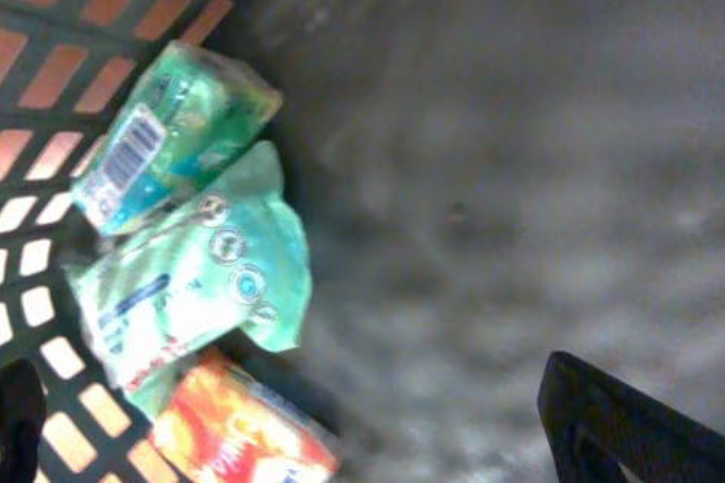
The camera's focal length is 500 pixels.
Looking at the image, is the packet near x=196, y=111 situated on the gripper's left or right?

left

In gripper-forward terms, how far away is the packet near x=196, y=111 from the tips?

99 mm

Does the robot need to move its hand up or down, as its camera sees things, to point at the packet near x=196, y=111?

up

